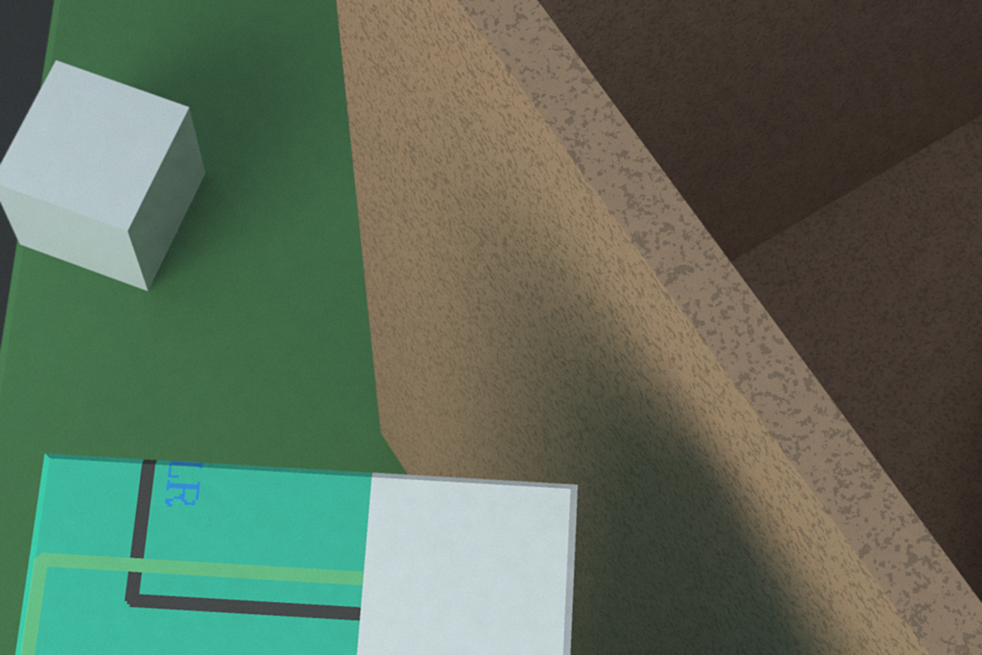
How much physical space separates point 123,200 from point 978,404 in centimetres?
18.6

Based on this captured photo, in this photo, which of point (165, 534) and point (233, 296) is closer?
point (165, 534)

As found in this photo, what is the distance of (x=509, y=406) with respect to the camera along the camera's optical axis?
1.069ft

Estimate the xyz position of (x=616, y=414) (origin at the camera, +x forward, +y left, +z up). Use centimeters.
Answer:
(27.2, -1.6, -1.1)

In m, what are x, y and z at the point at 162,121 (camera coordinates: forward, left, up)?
(0.446, 0.069, 0.043)

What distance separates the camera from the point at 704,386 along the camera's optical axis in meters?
0.232

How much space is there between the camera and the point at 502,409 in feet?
1.088

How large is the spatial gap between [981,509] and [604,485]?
0.172 metres

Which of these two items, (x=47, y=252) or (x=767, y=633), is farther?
(x=47, y=252)

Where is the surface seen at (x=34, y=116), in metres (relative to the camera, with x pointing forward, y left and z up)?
(0.446, 0.096, 0.044)

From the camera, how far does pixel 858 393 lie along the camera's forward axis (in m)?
0.455

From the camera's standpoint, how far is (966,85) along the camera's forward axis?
457 millimetres

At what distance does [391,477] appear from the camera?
231 millimetres

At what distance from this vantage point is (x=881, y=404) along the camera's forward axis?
1.489ft

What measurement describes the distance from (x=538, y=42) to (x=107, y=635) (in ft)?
0.264

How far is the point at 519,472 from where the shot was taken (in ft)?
1.130

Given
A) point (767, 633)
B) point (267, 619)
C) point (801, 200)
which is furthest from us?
point (801, 200)

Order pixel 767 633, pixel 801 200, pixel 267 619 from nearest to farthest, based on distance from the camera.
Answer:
pixel 267 619
pixel 767 633
pixel 801 200

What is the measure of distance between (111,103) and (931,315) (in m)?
0.182

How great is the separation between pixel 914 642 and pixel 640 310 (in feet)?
0.162

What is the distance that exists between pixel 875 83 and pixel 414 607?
228 mm

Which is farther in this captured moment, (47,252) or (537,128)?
(47,252)

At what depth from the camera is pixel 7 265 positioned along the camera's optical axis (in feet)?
4.632
